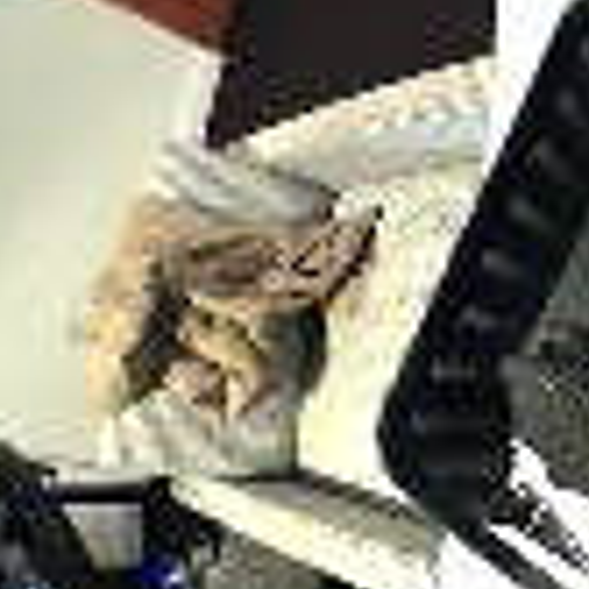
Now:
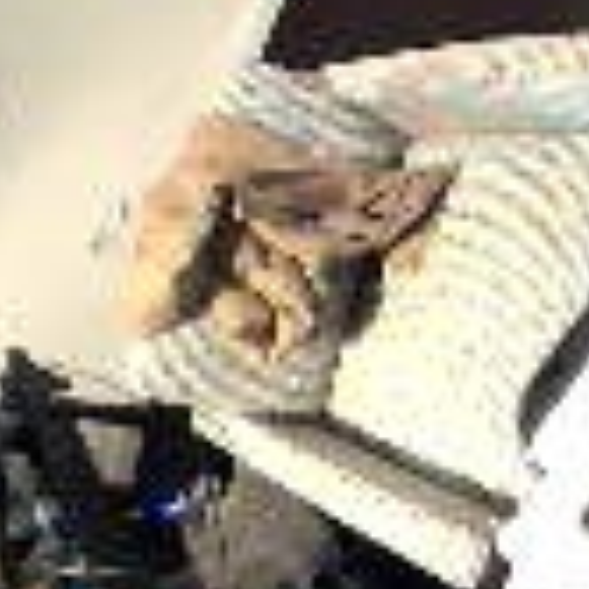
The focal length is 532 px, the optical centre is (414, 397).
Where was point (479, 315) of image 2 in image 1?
hidden
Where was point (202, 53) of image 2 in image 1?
[148, 137]
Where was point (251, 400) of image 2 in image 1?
[221, 463]
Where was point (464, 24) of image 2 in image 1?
[379, 70]
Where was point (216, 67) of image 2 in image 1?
[156, 150]
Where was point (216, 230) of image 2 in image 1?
[160, 306]
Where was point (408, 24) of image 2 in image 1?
[328, 79]
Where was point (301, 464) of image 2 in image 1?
[282, 521]
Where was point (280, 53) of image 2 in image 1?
[221, 125]
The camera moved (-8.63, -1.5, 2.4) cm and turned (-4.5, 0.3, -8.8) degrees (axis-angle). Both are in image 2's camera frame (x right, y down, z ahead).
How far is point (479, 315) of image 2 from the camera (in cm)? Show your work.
Match in image 1: hidden, so can't triangulate
Estimated depth ≈ 88.9 cm
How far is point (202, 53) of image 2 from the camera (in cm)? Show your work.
Match in image 1: (148, 137)
Lens distortion: too large to triangulate
Estimated depth ≈ 205.6 cm
